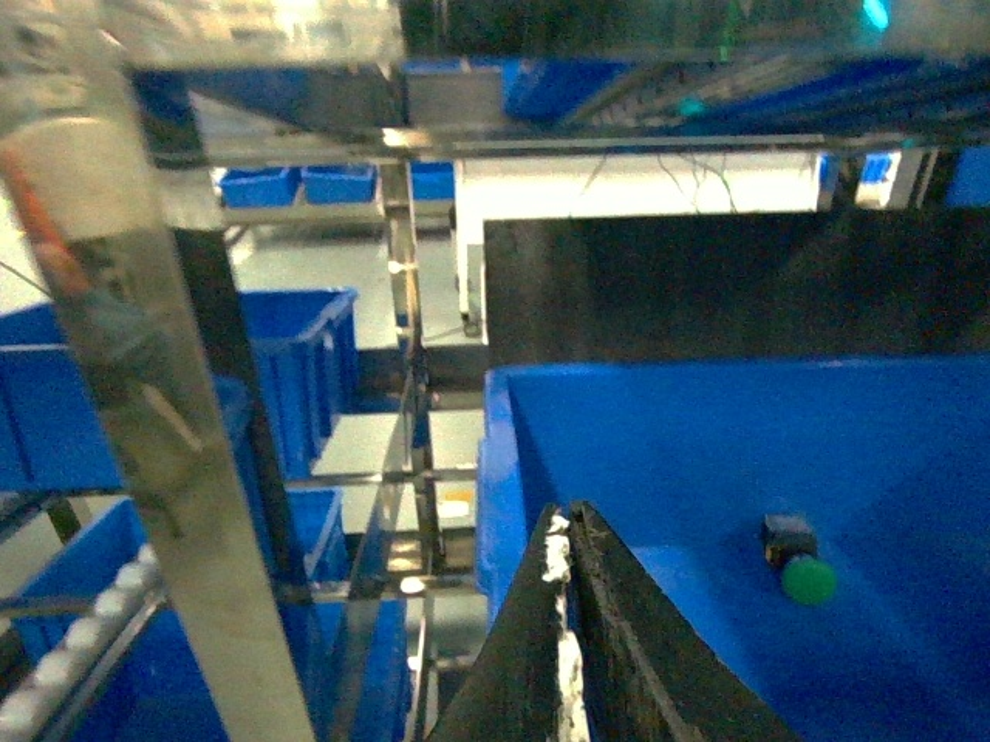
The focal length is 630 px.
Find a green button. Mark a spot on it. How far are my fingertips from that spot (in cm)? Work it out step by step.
Where the fingertips would meet: at (563, 523), depth ≈ 10.0 cm
Green button: at (809, 580), depth ≈ 45.3 cm
Forward = object depth − fingertip depth = 45.3 − 10.0 = 35.3 cm
Right of the fingertips ≈ 21.0 cm
Down from the fingertips ≈ 12.2 cm
Straight-line distance = √(forward² + right² + down²) = √(35.3² + 21.0² + 12.2²) = 42.8 cm
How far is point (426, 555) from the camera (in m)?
1.139
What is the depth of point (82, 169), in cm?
14.8
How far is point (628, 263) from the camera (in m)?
0.463
